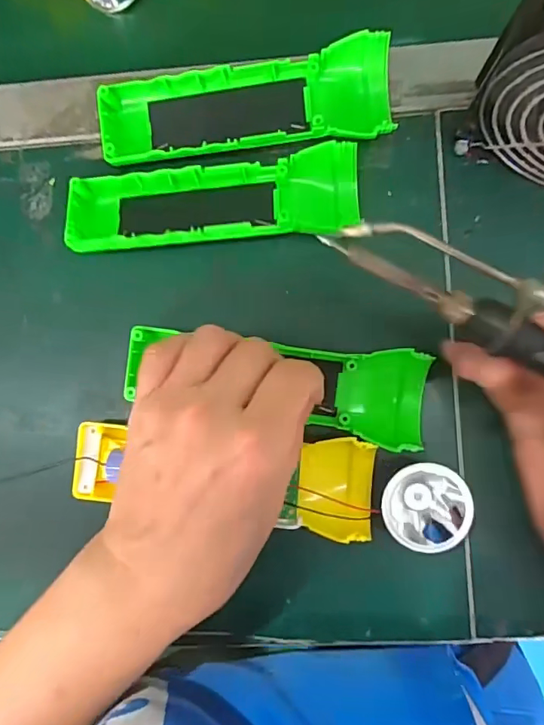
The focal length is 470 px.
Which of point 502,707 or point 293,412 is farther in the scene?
point 502,707

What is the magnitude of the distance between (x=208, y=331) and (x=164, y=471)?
6.8cm

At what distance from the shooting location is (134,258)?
0.940 ft

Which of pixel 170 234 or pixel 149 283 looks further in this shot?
pixel 149 283

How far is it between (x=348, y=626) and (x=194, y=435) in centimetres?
16.9

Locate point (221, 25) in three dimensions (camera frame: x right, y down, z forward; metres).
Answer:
(-0.035, -0.235, 0.331)

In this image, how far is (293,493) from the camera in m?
0.243

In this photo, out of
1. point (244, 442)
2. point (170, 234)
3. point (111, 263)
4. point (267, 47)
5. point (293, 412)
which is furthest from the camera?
point (267, 47)

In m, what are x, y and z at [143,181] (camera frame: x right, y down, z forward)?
(-0.073, -0.103, 0.270)

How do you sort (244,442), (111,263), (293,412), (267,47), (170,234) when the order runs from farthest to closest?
(267,47)
(111,263)
(170,234)
(293,412)
(244,442)

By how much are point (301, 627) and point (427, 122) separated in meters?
0.300

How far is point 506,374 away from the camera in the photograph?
0.199m

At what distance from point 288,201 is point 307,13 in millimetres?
162

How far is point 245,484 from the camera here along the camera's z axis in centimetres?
18.0

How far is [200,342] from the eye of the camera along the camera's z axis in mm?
217

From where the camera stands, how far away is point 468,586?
262 mm

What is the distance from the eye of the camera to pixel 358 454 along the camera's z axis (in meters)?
0.266

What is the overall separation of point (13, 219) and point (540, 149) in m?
0.296

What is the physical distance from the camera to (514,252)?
26.8 cm

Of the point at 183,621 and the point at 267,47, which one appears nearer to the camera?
the point at 183,621

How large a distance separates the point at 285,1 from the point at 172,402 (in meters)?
0.297

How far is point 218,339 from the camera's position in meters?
0.219

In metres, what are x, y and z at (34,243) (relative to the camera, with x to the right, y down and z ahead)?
(-0.143, -0.072, 0.286)
